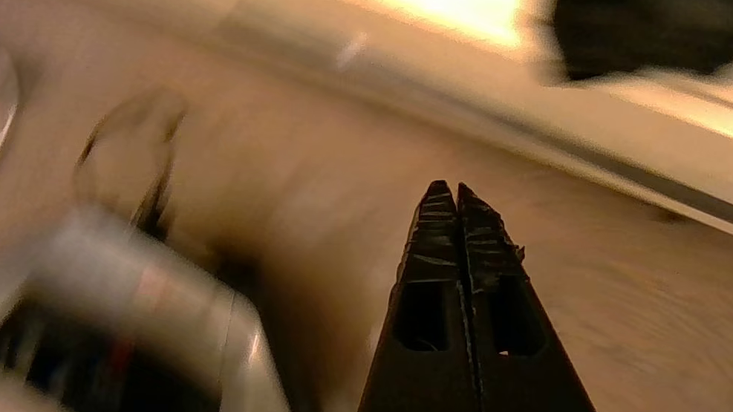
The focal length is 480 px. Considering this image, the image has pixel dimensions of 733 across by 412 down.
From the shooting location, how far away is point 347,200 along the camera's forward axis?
82.8 cm

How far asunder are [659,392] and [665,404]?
0.062 ft

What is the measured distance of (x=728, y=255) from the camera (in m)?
0.665

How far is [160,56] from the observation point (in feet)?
3.208

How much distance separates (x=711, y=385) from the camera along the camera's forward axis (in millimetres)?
655

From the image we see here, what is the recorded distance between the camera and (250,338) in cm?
54.6

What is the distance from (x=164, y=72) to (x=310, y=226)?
441 millimetres

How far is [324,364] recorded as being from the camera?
0.771m

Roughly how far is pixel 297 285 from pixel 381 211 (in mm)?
184

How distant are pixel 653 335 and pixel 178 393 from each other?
663 mm

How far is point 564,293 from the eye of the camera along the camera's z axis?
71.3 centimetres

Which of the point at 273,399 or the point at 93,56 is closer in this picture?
the point at 273,399

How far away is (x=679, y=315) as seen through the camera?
67.3 cm

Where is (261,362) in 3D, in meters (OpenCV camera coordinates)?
(-0.119, 0.178, 0.545)

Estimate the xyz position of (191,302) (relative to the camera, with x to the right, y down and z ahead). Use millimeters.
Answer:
(-204, 114, 572)

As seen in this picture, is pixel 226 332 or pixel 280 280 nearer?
pixel 226 332

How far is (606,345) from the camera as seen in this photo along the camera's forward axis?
69.3 cm

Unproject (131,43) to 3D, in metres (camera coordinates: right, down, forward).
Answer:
(-0.459, -0.318, 0.994)

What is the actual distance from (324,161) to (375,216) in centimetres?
14.6

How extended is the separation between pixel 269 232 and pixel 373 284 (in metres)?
0.199

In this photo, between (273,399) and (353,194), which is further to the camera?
(353,194)
